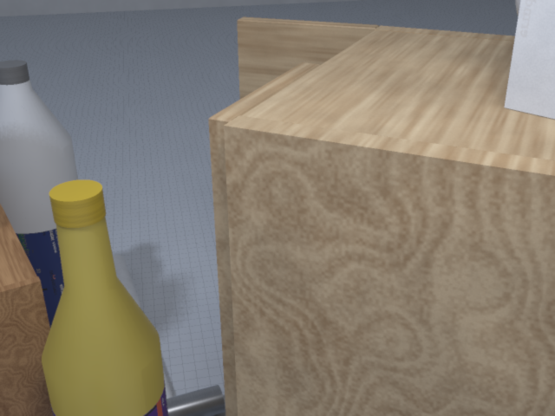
<question>Distance from camera: which is greater, the bottle at [97, 321] or the surface at [258, 28]?</question>
<answer>The surface at [258, 28].</answer>
<question>Distance from the surface at [486, 396] to the bottle at [97, 321], in millimeters? No need to be exact. Don't use digits.</question>
<answer>Two hundred twenty-seven millimetres.</answer>
<question>What is the distance between the surface at [159, 405] and the surface at [539, 319], measured point to point, in millimeters? No need to be exact. Don't use digits.</question>
<answer>Two hundred fifty-eight millimetres.</answer>
<question>I'm checking: the surface at [301, 412] further than 790 millimetres from the camera? Answer yes or no.</question>
<answer>No.</answer>
<question>Has the surface at [450, 411] got more than 690 millimetres of space between it and the camera? Answer yes or no.</question>
<answer>No.</answer>
<question>Estimate the camera's range to the surface at [539, 319]. Measure in millimeters. No need to be exact. Don't use digits.</question>
<answer>Two hundred ninety-seven millimetres.</answer>
<question>Answer this for the image: the surface at [221, 399] closer to the camera than the surface at [159, 405]? Answer yes or no.</question>
<answer>No.</answer>
<question>Straight-line distance, the surface at [301, 412] to the surface at [258, 28], in millimeters? No need to be exact. Don't use digits.</question>
<answer>Three hundred forty millimetres.</answer>
